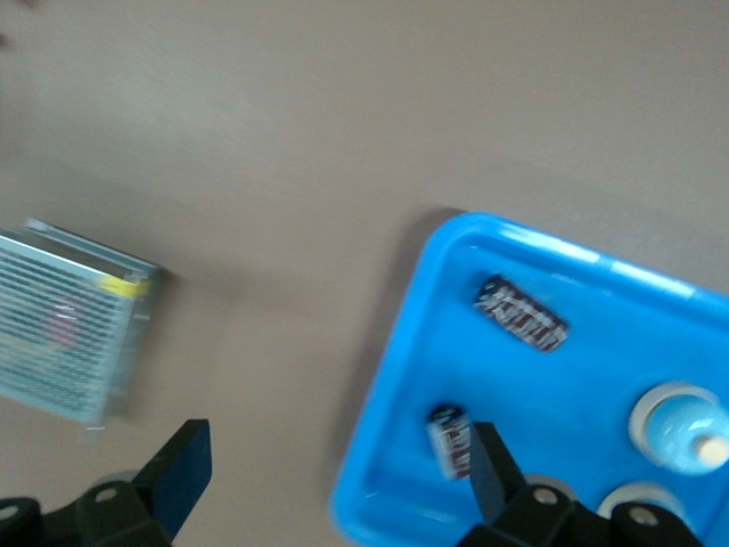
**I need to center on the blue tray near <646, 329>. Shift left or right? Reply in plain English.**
To bring the tool in line with the blue tray near <646, 329>, nudge it right.

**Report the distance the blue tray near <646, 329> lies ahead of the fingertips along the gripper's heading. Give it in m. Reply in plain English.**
The fingertips would come level with the blue tray near <646, 329> after a forward move of 0.162 m.

